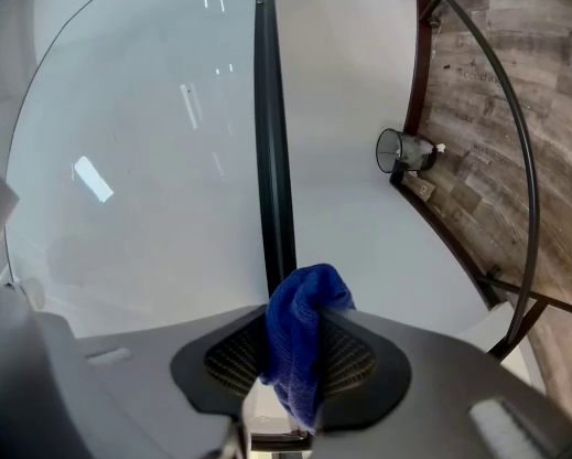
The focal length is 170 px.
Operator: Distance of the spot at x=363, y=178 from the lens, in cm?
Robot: ~93.1 cm
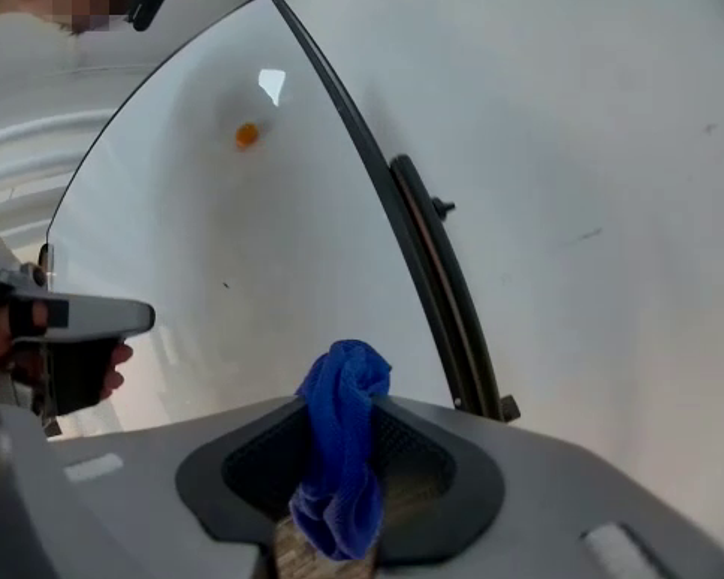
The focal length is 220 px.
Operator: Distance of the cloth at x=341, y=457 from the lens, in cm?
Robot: ~9.0 cm
